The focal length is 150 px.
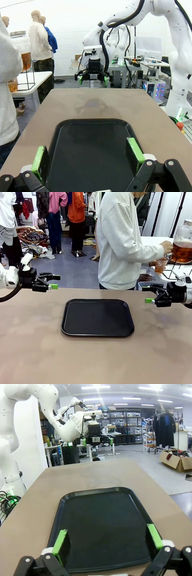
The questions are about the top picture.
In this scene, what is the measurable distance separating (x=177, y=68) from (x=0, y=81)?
835 millimetres

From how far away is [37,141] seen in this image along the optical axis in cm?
42.4

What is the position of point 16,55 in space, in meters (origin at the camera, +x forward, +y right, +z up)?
(0.395, -0.249, 0.130)

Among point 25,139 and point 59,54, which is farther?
point 59,54

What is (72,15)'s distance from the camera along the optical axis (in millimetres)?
3441

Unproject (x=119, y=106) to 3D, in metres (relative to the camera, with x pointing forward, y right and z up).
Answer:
(0.674, 0.110, -0.049)

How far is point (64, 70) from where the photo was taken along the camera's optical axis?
401.0 centimetres

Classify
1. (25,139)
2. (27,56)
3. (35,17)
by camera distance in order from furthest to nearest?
(35,17)
(27,56)
(25,139)

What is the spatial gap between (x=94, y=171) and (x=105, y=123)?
0.224 m

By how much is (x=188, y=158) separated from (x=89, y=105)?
477 mm

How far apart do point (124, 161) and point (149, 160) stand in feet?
0.987

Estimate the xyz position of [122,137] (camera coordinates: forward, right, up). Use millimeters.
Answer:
(461, 88, -136)

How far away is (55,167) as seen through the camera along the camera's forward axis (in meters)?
0.337

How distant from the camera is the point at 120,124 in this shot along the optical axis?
53.1 centimetres

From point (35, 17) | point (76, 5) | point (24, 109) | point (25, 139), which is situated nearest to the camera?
point (25, 139)

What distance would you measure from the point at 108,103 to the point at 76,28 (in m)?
3.487

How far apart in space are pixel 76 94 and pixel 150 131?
1.523ft

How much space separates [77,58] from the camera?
2.714 metres

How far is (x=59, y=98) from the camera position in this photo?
2.434 feet

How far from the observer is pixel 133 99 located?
2.456 ft

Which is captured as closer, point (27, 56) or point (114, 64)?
point (27, 56)

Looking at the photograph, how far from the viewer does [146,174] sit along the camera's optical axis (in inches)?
3.22

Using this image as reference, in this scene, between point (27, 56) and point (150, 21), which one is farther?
point (150, 21)
